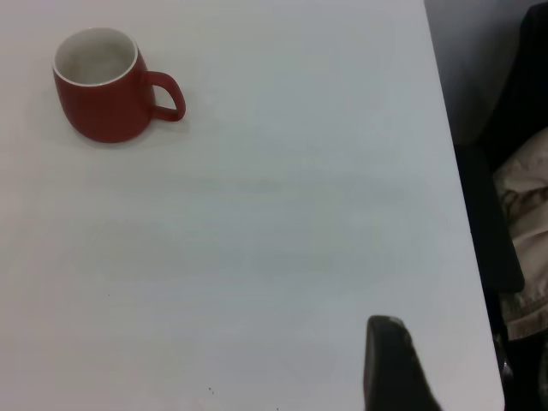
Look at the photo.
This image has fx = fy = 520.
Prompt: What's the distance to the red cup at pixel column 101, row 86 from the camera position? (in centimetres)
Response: 48.6 centimetres from the camera.

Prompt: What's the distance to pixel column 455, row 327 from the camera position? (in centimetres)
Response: 49.2 centimetres from the camera.

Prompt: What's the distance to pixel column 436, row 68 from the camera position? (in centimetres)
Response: 65.3 centimetres from the camera.

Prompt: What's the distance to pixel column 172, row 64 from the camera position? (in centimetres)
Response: 62.8 centimetres from the camera.

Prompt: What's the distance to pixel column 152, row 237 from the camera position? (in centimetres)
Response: 51.6 centimetres from the camera.

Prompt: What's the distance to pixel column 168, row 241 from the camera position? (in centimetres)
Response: 51.6 centimetres from the camera.

